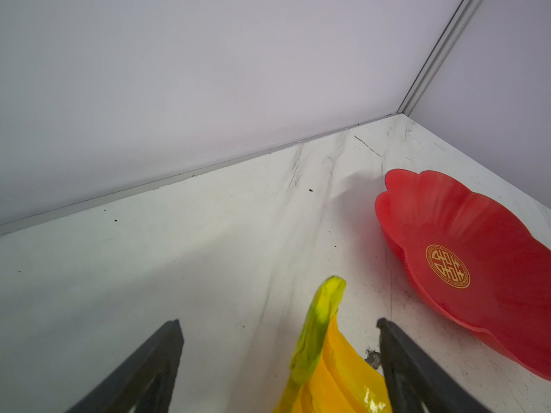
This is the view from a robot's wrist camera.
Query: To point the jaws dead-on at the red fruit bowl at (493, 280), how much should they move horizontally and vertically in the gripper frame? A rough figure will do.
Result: To line the gripper up with the red fruit bowl at (493, 280) in its own frame, it should move 11in to the right and 5in down.
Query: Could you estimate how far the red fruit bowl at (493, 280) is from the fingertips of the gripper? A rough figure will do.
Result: From the end effector fingertips to the red fruit bowl at (493, 280) it is 14in.
